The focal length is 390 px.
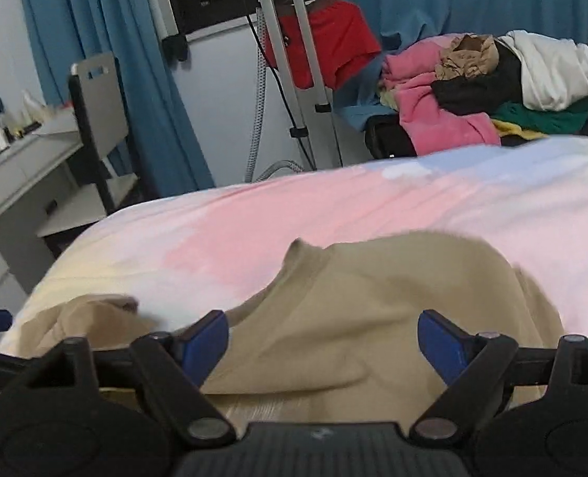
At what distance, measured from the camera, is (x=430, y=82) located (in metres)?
1.05

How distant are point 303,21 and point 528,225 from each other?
0.94 metres

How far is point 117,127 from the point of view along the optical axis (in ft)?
4.22

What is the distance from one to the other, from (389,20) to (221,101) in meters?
0.77

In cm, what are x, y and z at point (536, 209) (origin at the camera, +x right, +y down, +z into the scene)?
(25.1, -2.9, 34.8)

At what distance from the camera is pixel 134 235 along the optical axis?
0.51 meters

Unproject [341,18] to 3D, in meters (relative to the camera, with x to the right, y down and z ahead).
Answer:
(0.127, -0.632, 0.986)

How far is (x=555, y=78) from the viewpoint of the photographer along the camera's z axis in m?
0.78

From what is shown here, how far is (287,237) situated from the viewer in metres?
0.44

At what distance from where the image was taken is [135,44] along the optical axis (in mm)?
1356

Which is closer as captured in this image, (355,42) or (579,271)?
(579,271)

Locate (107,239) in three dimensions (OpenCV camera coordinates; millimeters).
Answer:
(-275, 3, 526)

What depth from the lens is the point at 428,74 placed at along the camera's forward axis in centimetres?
106.5

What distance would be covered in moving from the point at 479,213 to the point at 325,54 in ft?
2.89

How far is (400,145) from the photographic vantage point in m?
1.04

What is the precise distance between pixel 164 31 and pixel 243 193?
1.31 meters

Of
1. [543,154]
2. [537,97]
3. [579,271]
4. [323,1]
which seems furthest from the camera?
[323,1]

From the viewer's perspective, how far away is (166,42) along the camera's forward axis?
4.673 feet

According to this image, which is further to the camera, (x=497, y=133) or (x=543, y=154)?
(x=497, y=133)

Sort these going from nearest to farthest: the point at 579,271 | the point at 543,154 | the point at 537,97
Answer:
the point at 579,271
the point at 543,154
the point at 537,97

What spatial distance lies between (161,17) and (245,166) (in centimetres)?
78.0

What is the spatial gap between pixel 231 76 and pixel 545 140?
52.36 inches

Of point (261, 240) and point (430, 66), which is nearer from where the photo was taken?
point (261, 240)
